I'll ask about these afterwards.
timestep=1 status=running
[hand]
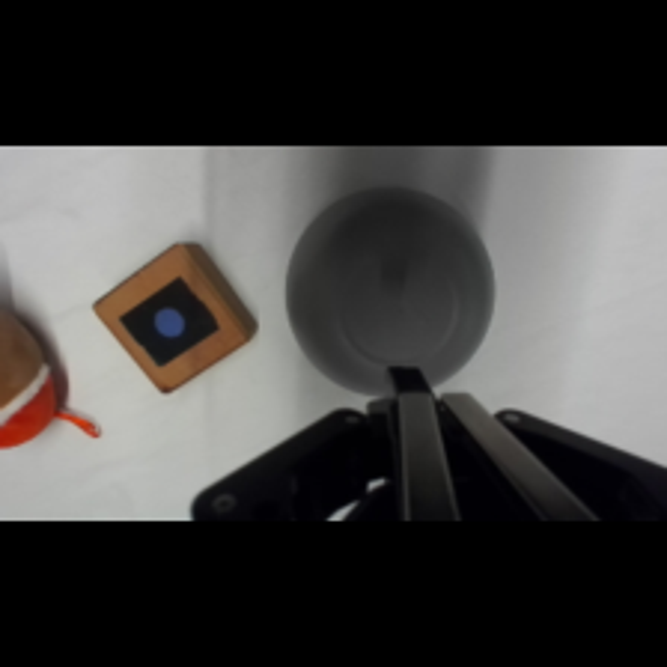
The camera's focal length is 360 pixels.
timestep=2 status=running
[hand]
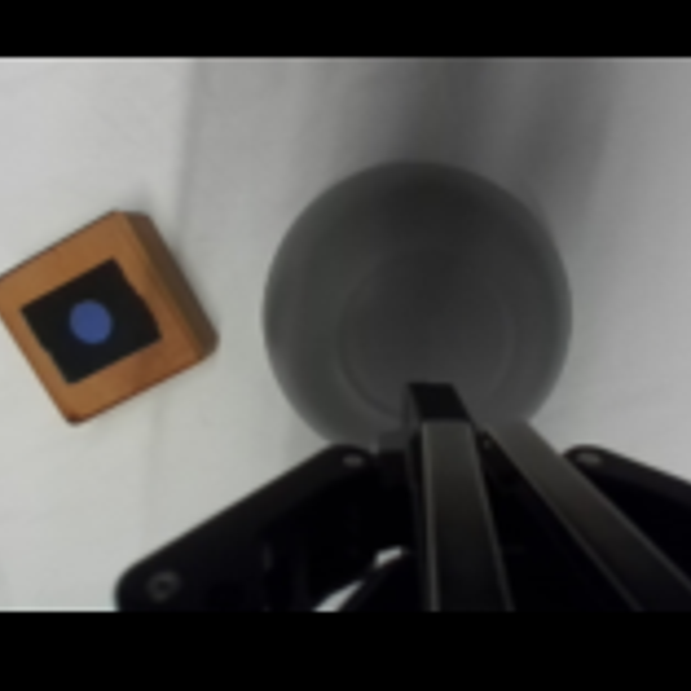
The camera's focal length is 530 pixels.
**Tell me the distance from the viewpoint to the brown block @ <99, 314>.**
roughly 28.0cm

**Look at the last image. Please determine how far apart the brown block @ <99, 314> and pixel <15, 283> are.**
roughly 4.7cm

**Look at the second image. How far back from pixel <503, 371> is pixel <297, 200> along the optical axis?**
roughly 4.5cm

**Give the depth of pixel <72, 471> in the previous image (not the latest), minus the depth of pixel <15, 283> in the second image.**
7.6cm

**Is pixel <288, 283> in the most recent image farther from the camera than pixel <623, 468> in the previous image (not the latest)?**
yes

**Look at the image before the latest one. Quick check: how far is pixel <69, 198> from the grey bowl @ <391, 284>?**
roughly 27.0cm

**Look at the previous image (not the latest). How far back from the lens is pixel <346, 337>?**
roughly 25.9cm

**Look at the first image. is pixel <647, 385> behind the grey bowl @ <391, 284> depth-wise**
yes

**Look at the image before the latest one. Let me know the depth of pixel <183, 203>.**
roughly 29.5cm

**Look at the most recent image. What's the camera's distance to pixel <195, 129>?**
roughly 29.7cm

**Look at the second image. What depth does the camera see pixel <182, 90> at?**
roughly 29.3cm

